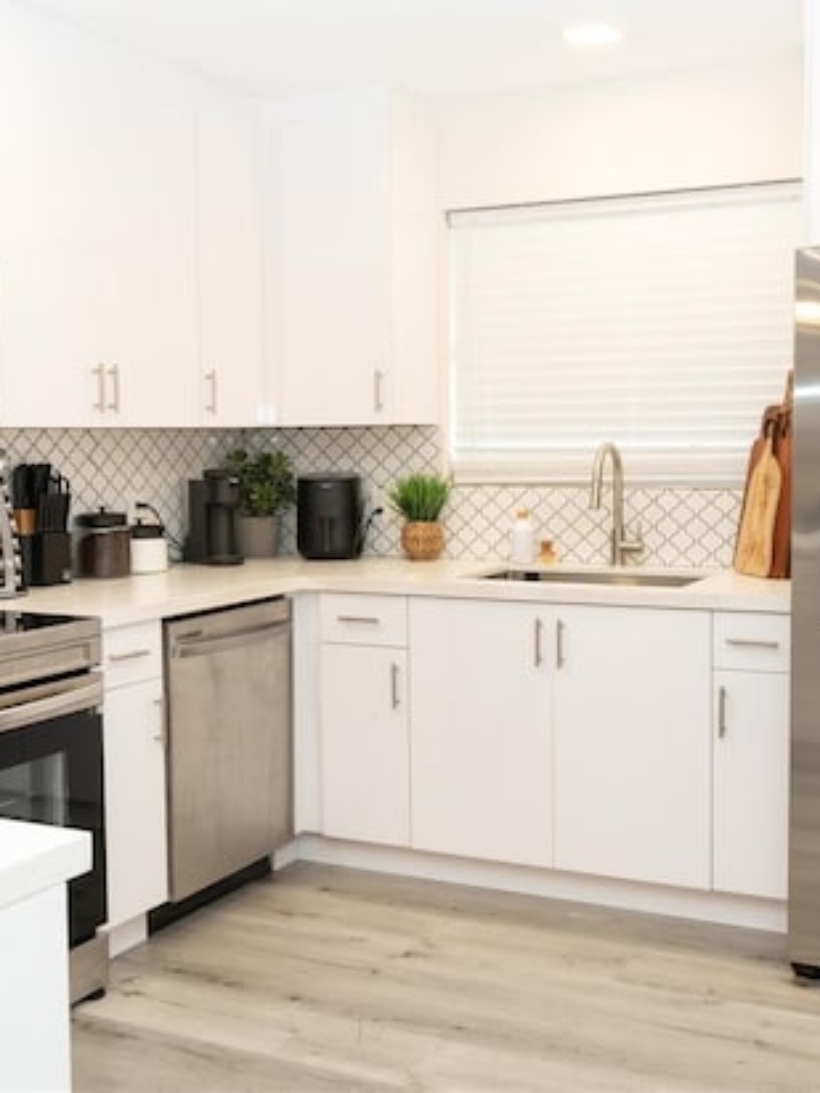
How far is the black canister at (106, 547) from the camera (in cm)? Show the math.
Edge pixels: (101, 508), (101, 579)
Actual span ≈ 20.6 cm
Span in the image = 579 − 508 = 71 px
Focal length ≈ 1360 px
Distance = focal length × actual span / span in the image = 1360 × 20.6 / 71 = 394.6 cm
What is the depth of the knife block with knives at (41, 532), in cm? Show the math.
Edge pixels: (39, 462), (45, 586)
Actual span ≈ 33.7 cm
Span in the image = √((45 − 39)² + (586 − 462)²) = 124 px
Distance = focal length × actual span / span in the image = 1360 × 33.7 / 124 = 369.6 cm
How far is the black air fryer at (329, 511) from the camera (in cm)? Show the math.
Edge pixels: (329, 473), (329, 560)
Actual span ≈ 28.2 cm
Span in the image = 560 − 473 = 87 px
Distance = focal length × actual span / span in the image = 1360 × 28.2 / 87 = 440.8 cm
